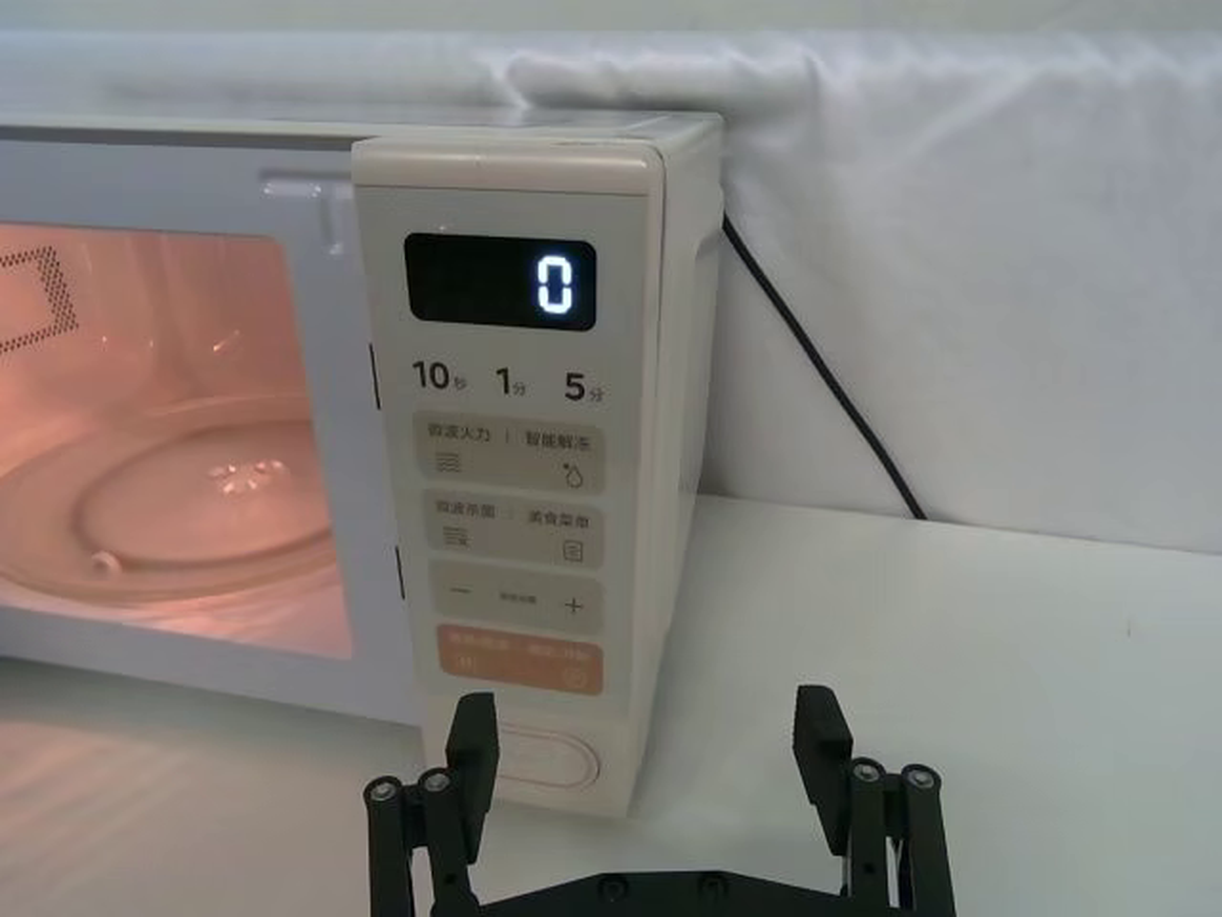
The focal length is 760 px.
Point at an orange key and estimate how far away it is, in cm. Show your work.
Location: (518, 661)
Edges: (439, 648), (601, 671)
Span in pixels = sqrt((601 - 439)^2 + (671 - 648)^2) = 164 px
Real span: about 5.8 cm
Distance from the camera = focal length * real span / span in pixels = 760 * 5.8 / 164 = 26.9 cm
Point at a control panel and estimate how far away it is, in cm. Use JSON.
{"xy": [506, 440], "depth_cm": 22.2}
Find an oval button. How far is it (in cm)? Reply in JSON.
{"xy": [539, 759], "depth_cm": 28.0}
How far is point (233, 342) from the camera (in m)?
0.575
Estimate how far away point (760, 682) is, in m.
0.381
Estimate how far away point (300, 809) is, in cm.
30.9
